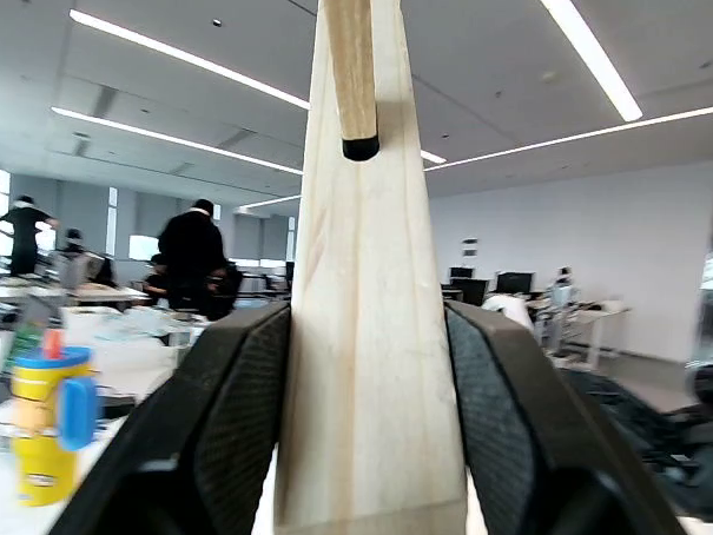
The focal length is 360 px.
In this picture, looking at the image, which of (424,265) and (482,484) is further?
(424,265)

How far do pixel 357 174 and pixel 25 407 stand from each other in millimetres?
600

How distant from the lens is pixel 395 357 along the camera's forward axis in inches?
3.23

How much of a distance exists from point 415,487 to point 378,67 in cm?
12.8

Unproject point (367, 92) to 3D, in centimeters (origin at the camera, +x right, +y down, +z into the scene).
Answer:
(0.3, -4.8, 10.1)

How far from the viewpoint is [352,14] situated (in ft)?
0.284

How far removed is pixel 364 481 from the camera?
0.230ft

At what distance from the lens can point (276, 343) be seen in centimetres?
7.8

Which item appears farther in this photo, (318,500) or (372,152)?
(372,152)

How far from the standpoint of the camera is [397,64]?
0.423 feet

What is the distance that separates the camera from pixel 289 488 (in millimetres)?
71

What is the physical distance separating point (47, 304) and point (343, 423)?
1112 millimetres

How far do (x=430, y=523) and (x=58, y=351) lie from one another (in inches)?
23.42

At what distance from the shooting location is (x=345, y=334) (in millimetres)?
85

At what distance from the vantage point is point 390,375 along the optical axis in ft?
0.262

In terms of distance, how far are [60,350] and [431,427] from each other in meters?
0.599

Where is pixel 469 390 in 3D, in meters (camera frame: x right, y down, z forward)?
(0.023, 0.025, 0.071)

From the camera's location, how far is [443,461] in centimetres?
7.1

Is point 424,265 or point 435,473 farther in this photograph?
point 424,265

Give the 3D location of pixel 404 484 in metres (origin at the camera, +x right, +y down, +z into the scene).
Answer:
(0.010, 0.044, 0.070)
